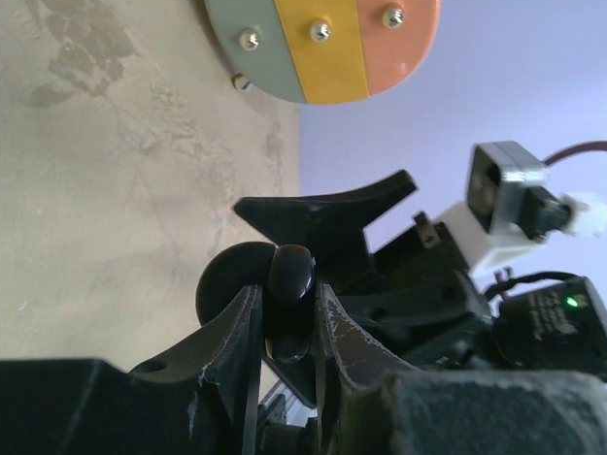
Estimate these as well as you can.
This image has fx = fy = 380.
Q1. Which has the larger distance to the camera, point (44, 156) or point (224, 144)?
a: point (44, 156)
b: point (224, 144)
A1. b: point (224, 144)

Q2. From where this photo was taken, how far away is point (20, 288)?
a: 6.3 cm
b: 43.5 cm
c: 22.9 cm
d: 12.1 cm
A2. c: 22.9 cm

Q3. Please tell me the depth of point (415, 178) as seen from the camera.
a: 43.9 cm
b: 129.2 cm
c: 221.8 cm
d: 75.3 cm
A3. d: 75.3 cm

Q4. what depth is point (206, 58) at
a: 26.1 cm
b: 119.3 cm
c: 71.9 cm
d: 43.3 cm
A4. d: 43.3 cm

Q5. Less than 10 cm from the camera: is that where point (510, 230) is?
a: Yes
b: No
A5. b: No

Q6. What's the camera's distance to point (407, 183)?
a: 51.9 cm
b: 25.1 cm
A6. b: 25.1 cm

